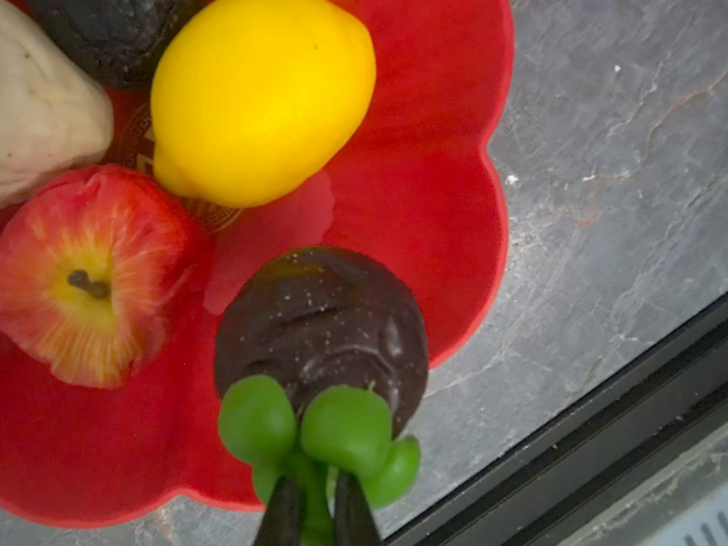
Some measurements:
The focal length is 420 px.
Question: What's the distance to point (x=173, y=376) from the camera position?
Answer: 17.7 cm

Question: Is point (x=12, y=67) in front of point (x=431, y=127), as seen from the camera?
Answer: yes

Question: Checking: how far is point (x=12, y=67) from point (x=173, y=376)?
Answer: 12.0 cm

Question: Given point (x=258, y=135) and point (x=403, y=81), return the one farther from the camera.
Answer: point (x=403, y=81)

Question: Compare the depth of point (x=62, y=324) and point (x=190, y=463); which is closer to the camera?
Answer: point (x=62, y=324)

